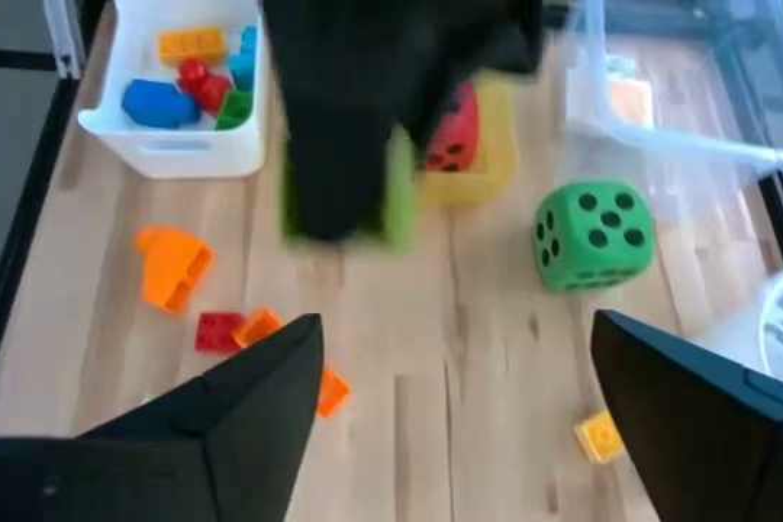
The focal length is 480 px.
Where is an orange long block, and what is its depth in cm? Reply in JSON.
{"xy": [180, 255], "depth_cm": 38.8}
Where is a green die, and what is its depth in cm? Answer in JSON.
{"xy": [592, 226], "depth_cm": 38.3}
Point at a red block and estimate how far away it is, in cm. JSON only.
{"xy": [218, 324], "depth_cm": 38.4}
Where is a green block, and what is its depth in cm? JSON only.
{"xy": [238, 102], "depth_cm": 43.8}
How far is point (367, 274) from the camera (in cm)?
43.2
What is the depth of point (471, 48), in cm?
13.8
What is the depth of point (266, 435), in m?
0.075
